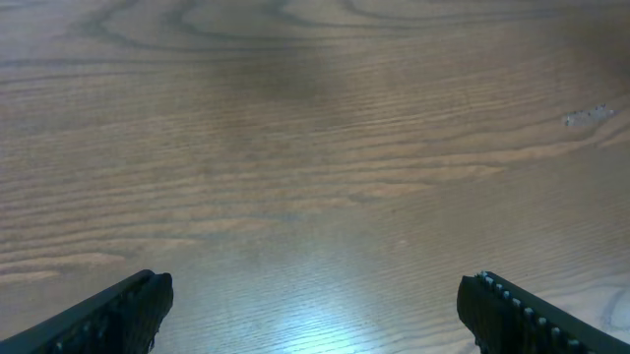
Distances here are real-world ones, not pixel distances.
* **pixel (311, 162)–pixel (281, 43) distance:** 0.146m
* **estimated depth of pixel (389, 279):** 0.357m
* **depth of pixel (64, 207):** 0.319m
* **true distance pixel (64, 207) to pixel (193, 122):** 0.153m
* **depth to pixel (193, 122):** 0.348m
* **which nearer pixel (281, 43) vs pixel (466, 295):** Pixel (466, 295)
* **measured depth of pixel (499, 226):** 0.385m
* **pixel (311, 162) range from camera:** 0.361m
